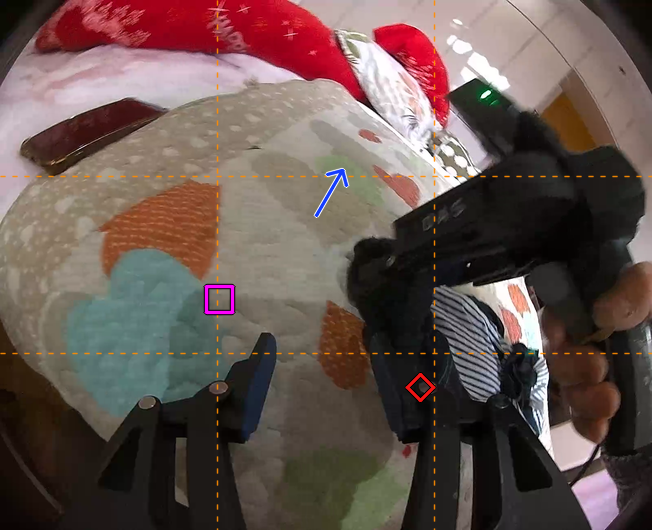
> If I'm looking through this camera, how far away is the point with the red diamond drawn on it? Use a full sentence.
From the lens, the point with the red diamond drawn on it is about 0.08 m away.
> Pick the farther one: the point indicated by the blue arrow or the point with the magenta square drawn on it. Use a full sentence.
Given the point indicated by the blue arrow and the point with the magenta square drawn on it, the farther one from the lens is the point indicated by the blue arrow.
